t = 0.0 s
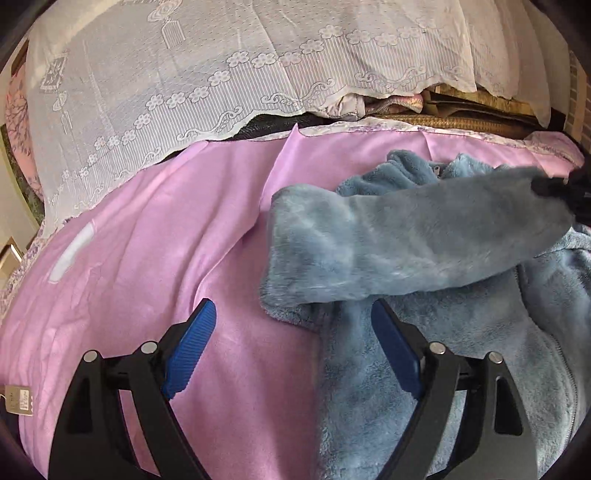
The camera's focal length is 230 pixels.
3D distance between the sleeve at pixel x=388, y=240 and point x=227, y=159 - 33.5 cm
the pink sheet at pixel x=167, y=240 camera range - 23.9 cm
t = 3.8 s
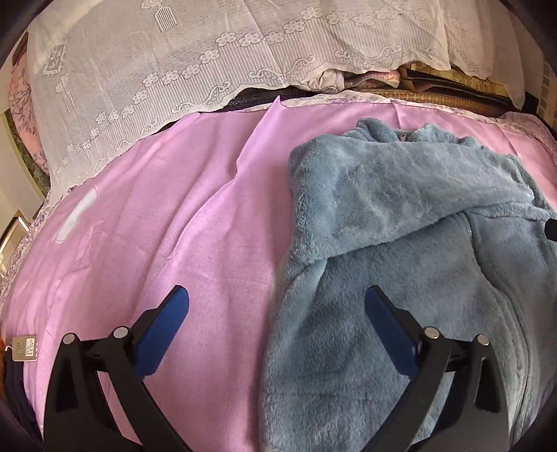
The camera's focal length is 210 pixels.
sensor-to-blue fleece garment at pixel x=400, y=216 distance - 15.0 cm
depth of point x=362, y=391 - 8.1 cm
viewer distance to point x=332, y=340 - 10.7 cm
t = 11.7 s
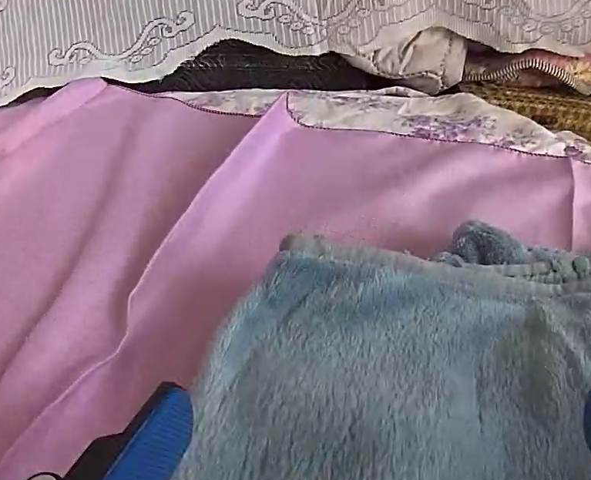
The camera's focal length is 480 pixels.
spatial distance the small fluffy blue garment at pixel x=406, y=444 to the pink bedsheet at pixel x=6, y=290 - 24.2 cm
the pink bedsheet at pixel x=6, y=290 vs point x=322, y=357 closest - Point x=322, y=357
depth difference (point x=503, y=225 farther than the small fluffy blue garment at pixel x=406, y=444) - 11.9 cm
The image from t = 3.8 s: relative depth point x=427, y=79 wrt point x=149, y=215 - 11.1 cm
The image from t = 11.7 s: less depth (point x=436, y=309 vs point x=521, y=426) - Point x=521, y=426
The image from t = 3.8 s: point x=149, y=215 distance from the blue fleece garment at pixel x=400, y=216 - 27.2 cm
